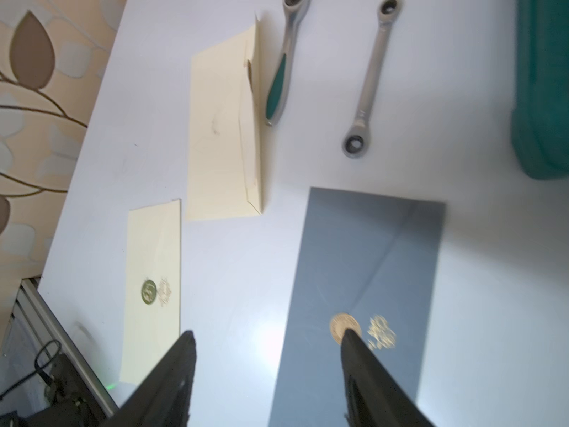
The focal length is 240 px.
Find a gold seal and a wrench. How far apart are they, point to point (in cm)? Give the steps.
Gold seal: pixel (339, 319), depth ≈ 21.0 cm
Wrench: pixel (356, 143), depth ≈ 22.1 cm
Difference in the image plane ≈ 14.8 cm
Depth difference = 22.1 - 21.0 = 1.1 cm
Distance = √(difference in the image plane² + depth difference²) = √(14.8² + 1.1²) = 14.8 cm
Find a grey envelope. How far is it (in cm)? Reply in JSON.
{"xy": [367, 258], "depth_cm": 20.5}
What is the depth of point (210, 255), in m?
0.29
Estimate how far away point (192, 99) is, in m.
0.34
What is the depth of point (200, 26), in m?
0.35
